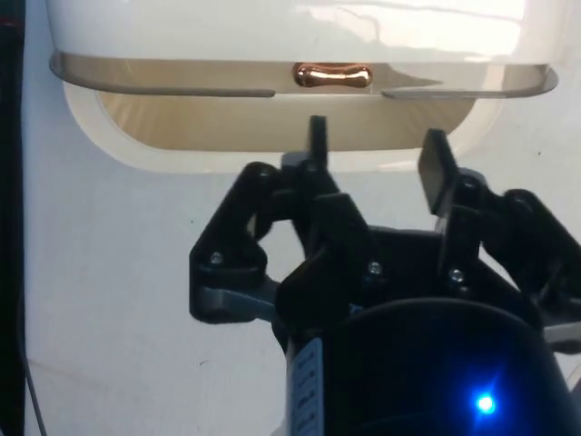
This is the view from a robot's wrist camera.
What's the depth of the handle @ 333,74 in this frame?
Looks like 0.318 metres.

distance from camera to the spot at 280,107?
Somewhere near 0.588 metres.

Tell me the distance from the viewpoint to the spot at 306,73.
Around 0.316 metres.

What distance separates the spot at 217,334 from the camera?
The depth is 0.729 metres.

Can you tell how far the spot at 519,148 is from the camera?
The camera is 0.643 metres from the spot at 519,148.

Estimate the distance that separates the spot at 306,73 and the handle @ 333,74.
Roughly 0.016 metres.

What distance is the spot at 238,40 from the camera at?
It's about 0.296 metres away.

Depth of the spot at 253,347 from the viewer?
It's roughly 0.745 metres from the lens.

